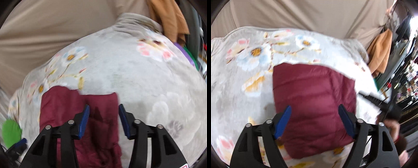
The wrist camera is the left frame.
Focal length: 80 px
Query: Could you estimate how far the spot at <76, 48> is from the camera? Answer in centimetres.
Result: 55 centimetres
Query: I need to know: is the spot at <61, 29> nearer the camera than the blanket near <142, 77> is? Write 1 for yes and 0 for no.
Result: 0
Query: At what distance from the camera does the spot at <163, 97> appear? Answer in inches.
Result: 8 inches
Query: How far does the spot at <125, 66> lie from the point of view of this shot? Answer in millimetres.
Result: 329 millimetres
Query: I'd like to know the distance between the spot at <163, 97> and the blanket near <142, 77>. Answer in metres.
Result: 0.11 metres
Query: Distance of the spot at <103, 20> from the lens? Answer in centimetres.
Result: 51 centimetres
